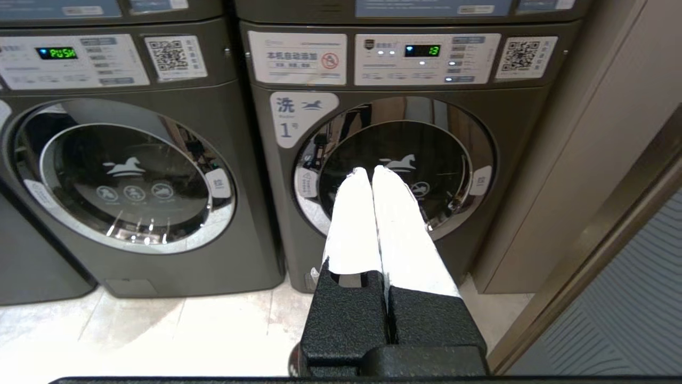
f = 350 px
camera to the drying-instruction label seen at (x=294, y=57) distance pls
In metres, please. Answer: approx. 0.693 m
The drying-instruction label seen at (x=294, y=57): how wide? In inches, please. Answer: approx. 3.9 in
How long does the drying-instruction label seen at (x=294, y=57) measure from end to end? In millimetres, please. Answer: approx. 190 mm
